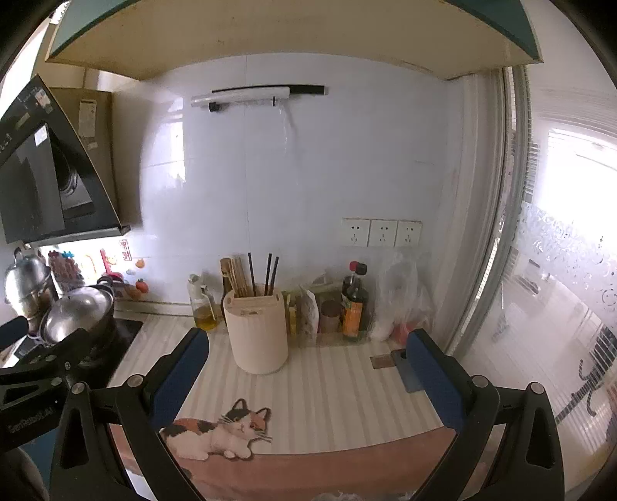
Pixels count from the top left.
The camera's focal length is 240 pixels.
Do you know how wide the cream cylindrical utensil holder is? Tell me briefly.
Close to 14 cm.
Estimate how far from the lens the plastic bag is. Tell me briefly.
About 62 cm from the camera.
Tell me the distance from the viewpoint to the cream cylindrical utensil holder. Tell me briefly.
Around 50 cm.
